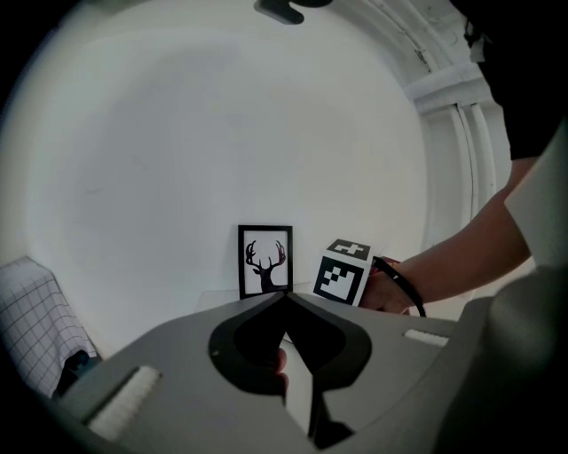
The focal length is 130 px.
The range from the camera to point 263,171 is 37 cm.
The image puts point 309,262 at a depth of 46 cm.
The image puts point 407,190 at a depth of 63 cm.
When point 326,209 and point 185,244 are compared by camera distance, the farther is point 326,209.
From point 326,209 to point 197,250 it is 42 cm.
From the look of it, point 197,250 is 34 cm from the camera.
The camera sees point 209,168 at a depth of 32 cm.
